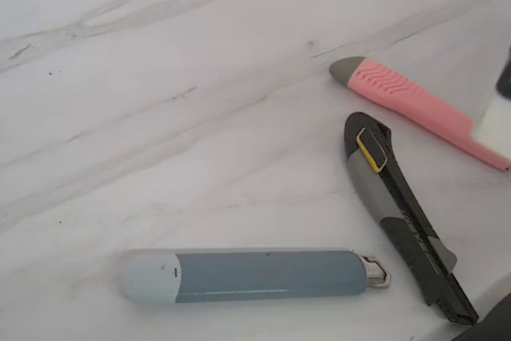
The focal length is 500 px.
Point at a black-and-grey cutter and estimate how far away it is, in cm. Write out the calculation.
Position in the image: (380, 182)
Endpoints: (350, 115), (456, 321)
Apparent size = sqrt((456 - 350)^2 + (321 - 115)^2) = 232 px
Physical size: about 14.9 cm
Distance = focal length * physical size / apparent size = 500 * 14.9 / 232 = 32.1 cm
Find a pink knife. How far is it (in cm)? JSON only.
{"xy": [360, 73], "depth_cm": 39.9}
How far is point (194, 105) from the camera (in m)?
0.374
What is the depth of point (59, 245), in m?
0.299
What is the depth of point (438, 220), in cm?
35.1
